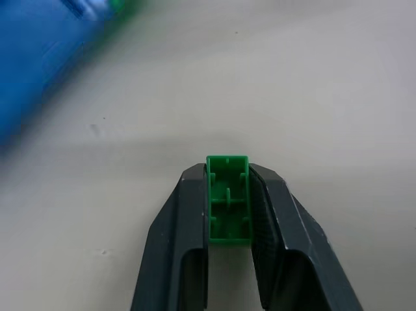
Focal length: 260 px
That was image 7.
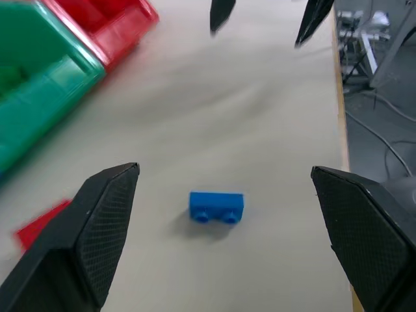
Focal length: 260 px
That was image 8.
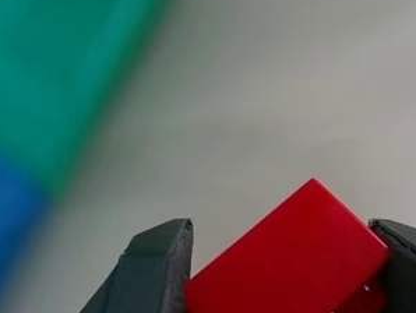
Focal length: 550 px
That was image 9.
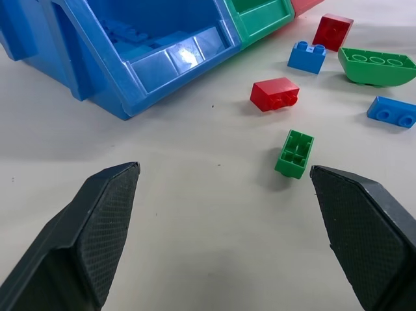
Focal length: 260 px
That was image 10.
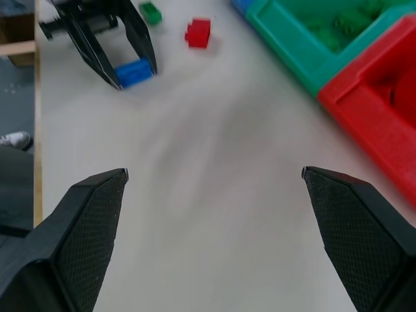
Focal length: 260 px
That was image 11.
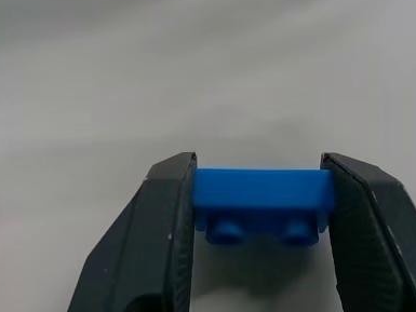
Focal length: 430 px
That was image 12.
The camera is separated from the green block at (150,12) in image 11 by 28 cm.
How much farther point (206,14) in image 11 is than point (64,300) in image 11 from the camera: 25 cm.
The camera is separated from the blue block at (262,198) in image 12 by 10 cm.
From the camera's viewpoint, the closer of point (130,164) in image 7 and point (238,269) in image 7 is point (238,269) in image 7.
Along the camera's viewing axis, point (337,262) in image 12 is 10 cm out.
